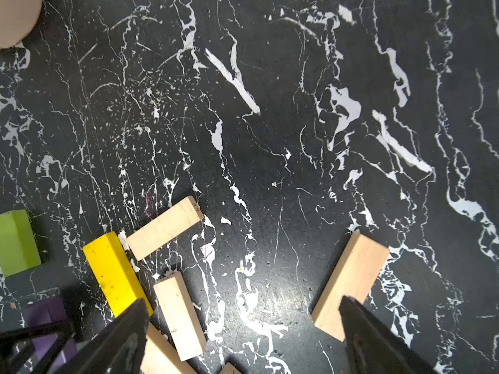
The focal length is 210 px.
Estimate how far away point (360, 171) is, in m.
0.200
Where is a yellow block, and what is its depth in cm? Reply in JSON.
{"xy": [104, 252], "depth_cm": 21.0}
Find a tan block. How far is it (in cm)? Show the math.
Position in the image: (175, 301)
Edge pixels: (166, 278), (195, 356)
Size in the image = √((195 - 166)² + (356 - 278)²) = 83 px
Physical size ≈ 7.7 cm
Depth = focal length · physical size / size in the image = 210 · 7.7 / 83 = 19.5 cm
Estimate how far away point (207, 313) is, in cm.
21.7
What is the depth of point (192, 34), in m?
0.212
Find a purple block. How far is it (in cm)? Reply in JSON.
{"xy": [44, 312], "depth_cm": 19.8}
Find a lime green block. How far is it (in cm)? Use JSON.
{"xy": [15, 243], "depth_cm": 21.8}
